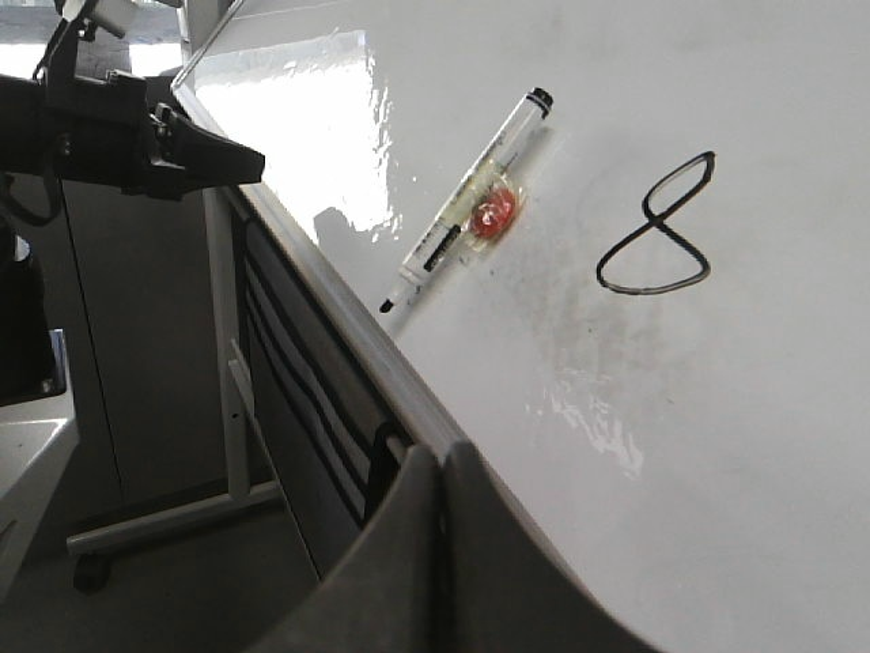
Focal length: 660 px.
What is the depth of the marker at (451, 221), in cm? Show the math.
True size ≈ 14.3 cm
Edges: (385, 311), (546, 92)
Size in pixels = √((546 − 385)² + (311 − 92)²) = 272 px
Depth = focal length × true size / size in pixels = 660 × 14.3 / 272 = 34.7 cm
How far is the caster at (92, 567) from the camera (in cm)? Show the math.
True size ≈ 6.6 cm
Edges: (92, 554), (92, 592)
Size in pixels = 592 − 554 = 38 px
Depth = focal length × true size / size in pixels = 660 × 6.6 / 38 = 114.6 cm
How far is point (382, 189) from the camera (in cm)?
44.7
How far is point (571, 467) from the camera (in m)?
0.262
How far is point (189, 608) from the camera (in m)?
1.193
